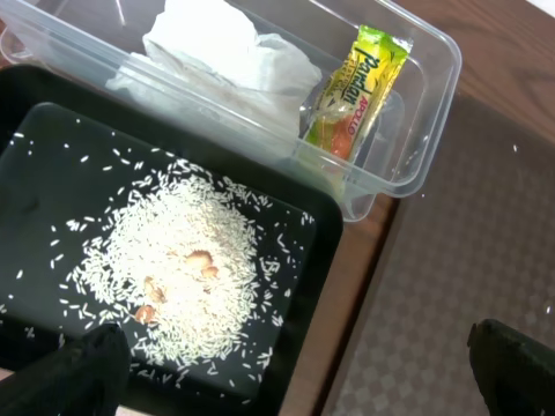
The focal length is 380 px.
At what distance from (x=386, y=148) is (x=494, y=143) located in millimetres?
138

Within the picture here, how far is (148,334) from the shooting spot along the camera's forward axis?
0.288 metres

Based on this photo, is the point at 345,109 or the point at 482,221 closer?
the point at 345,109

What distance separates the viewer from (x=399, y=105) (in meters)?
0.325

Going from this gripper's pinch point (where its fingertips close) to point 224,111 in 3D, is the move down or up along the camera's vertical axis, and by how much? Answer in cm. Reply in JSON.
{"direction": "up", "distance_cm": 9.6}

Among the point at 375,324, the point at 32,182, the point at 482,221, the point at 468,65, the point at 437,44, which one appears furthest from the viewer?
the point at 468,65

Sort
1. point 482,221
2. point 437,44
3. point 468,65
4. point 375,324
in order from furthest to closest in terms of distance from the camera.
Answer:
point 468,65 → point 482,221 → point 375,324 → point 437,44

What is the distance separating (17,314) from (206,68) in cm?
23.0

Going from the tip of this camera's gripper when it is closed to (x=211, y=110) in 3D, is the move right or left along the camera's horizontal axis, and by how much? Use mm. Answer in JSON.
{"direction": "left", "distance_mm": 47}

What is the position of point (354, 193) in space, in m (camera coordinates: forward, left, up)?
(0.301, -0.062, 0.012)

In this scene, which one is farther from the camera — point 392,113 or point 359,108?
point 392,113

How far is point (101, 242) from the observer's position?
0.961 feet

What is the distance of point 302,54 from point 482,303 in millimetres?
288

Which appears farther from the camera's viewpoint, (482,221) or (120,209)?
(482,221)

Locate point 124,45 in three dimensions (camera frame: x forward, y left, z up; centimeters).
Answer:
(32.4, 13.0, 13.8)

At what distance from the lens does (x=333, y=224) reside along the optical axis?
311mm

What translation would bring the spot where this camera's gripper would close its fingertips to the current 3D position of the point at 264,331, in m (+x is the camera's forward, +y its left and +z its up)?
(0.211, 0.014, -0.066)

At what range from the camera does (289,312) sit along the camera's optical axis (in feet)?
1.019

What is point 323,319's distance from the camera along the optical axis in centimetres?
31.8

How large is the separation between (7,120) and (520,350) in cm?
34.7

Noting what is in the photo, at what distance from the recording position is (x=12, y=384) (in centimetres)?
6.5

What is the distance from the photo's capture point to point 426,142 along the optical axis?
0.255m

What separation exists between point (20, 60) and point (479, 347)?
364 mm

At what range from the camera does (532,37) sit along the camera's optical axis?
41.9cm

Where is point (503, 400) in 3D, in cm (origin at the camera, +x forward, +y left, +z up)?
(8.0, -5.0, -4.3)

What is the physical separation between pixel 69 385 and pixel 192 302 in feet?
0.748

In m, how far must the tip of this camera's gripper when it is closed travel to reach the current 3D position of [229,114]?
0.179
